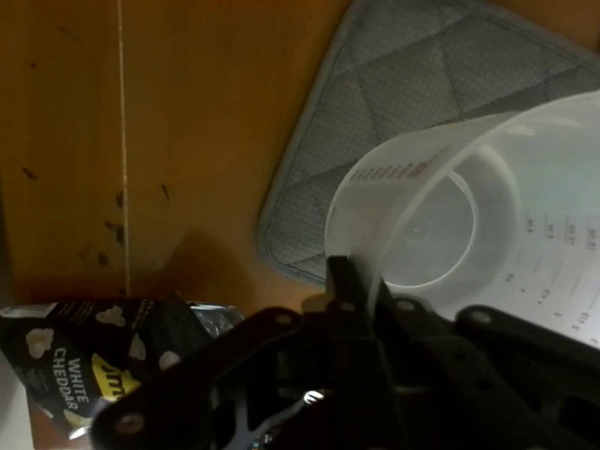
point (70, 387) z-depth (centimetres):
27.8
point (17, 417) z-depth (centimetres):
36.9
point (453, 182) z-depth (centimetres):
22.0
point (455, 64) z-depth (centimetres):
29.0
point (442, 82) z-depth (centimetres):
29.3
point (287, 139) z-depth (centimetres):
29.6
